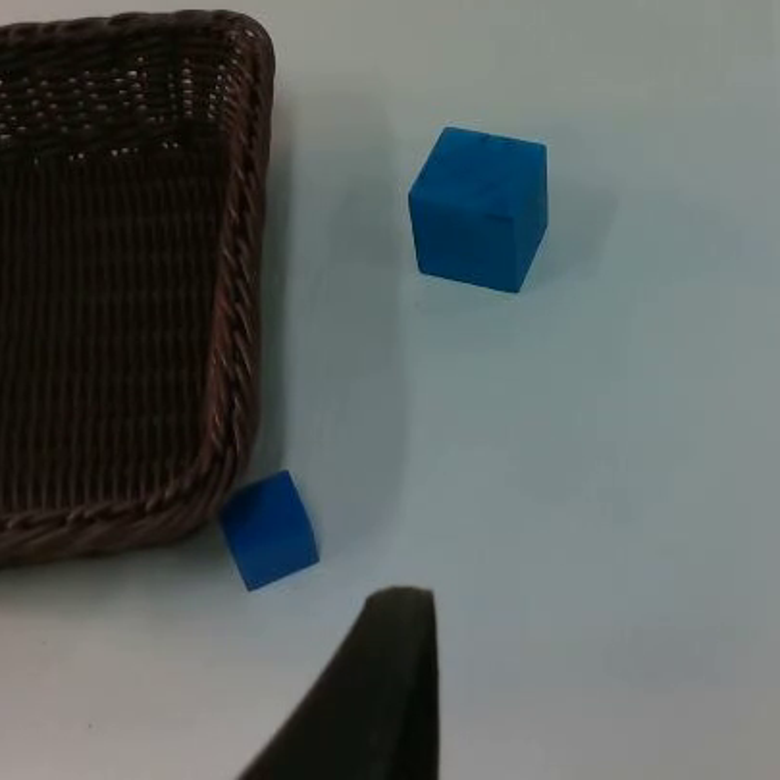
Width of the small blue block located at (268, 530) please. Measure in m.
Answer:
0.030
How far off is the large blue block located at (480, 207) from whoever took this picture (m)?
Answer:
0.496
